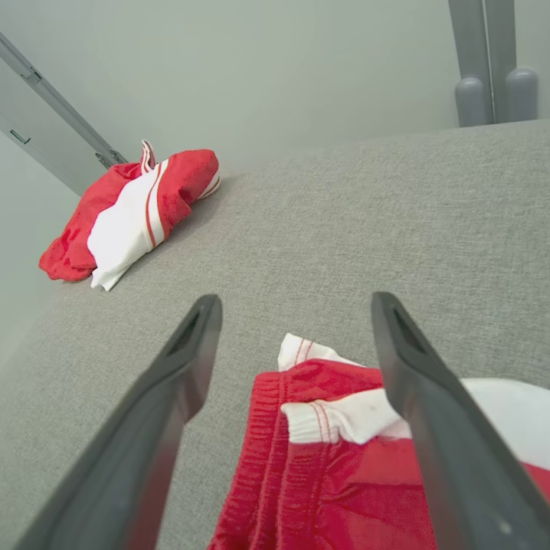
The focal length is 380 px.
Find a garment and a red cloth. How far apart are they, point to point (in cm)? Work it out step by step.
Garment: pixel (133, 224), depth ≈ 38.2 cm
Red cloth: pixel (324, 495), depth ≈ 16.4 cm
Difference in the image plane ≈ 22.2 cm
Depth difference = 38.2 − 16.4 = 21.8 cm
Total distance = √(difference in the image plane² + depth difference²) = √(22.2² + 21.8²) = 31.1 cm
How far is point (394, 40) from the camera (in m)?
0.534
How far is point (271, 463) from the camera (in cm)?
17.4
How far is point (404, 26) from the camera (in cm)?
51.3
